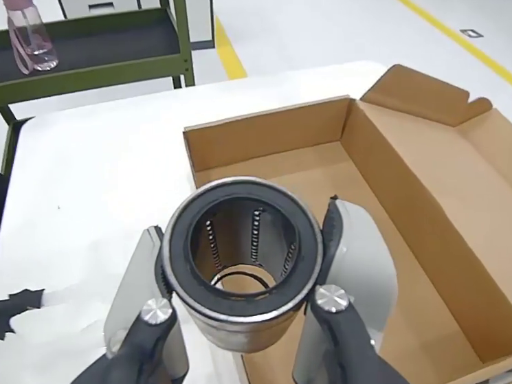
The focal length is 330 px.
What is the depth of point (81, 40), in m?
0.964
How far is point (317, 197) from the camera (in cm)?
38.7
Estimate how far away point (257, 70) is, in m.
1.572
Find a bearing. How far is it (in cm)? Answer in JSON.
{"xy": [239, 324], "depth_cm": 9.7}
